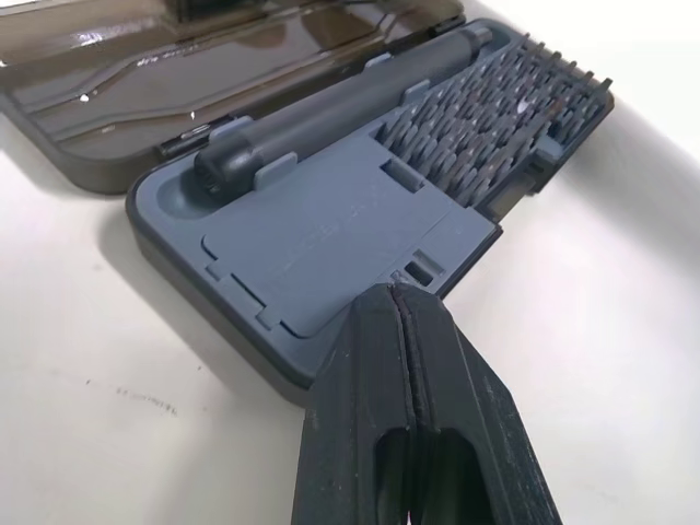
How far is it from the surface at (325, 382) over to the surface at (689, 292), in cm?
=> about 14.5 centimeters
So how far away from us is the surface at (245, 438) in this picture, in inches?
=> about 3.7 inches
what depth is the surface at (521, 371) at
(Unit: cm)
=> about 11.6 centimeters
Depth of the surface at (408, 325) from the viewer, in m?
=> about 0.076 meters
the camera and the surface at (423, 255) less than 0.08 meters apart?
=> no
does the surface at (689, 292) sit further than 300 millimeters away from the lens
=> no
